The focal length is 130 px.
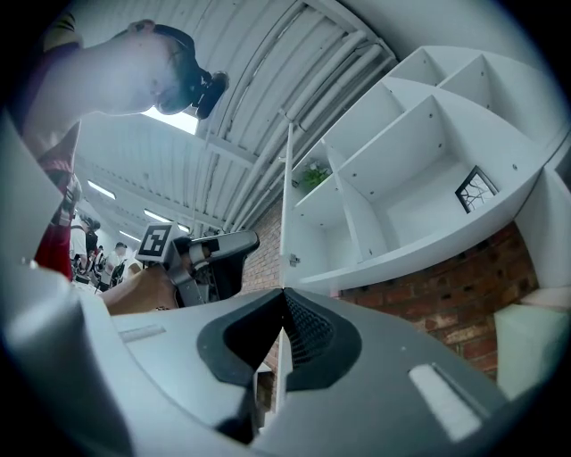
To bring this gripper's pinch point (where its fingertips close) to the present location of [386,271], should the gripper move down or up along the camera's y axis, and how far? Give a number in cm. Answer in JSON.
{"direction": "down", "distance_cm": 6.4}

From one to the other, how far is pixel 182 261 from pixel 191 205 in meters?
3.24

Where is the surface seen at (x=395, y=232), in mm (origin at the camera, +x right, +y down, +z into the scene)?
(396, 25, 412)

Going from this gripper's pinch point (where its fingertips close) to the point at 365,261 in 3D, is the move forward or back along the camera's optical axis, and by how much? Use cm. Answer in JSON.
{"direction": "forward", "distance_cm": 14.3}

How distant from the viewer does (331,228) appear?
688 mm

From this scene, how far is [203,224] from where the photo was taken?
3.16 meters

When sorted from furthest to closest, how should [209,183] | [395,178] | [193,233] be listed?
[193,233] → [209,183] → [395,178]

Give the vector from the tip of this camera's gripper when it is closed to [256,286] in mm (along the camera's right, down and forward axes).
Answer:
(-310, 599, 1234)

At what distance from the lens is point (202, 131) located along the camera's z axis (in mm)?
1352

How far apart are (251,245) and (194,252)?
0.281 feet

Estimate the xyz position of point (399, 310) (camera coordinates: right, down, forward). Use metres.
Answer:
(0.397, 0.298, 0.345)

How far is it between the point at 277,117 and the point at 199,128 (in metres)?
1.02

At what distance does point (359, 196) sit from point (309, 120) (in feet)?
3.26

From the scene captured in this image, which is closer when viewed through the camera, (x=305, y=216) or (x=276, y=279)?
(x=305, y=216)

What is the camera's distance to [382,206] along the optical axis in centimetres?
48.5

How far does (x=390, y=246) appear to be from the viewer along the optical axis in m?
0.41

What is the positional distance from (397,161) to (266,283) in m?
1.27

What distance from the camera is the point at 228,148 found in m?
1.51

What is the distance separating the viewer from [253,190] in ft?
6.38

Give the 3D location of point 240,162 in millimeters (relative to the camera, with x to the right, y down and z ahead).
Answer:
(-594, -822, 1603)

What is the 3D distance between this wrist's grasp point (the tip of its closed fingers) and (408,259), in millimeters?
268

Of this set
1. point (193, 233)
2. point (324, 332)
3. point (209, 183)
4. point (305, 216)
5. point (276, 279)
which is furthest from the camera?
point (193, 233)

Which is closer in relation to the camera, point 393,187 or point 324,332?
point 324,332

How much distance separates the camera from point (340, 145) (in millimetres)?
620

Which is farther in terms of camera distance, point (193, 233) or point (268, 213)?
point (193, 233)

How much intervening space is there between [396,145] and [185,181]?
290.8 cm

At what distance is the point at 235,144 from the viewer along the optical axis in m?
1.59
